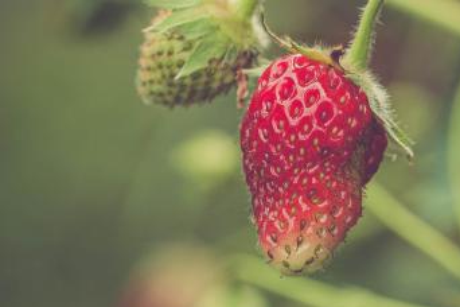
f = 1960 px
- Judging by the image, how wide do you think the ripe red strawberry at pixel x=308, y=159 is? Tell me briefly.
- It measures about 19 mm.
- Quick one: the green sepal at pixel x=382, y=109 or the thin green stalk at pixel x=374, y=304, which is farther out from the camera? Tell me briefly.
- It would be the thin green stalk.
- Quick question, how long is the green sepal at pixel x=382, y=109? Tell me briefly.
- I'd guess 14 mm.
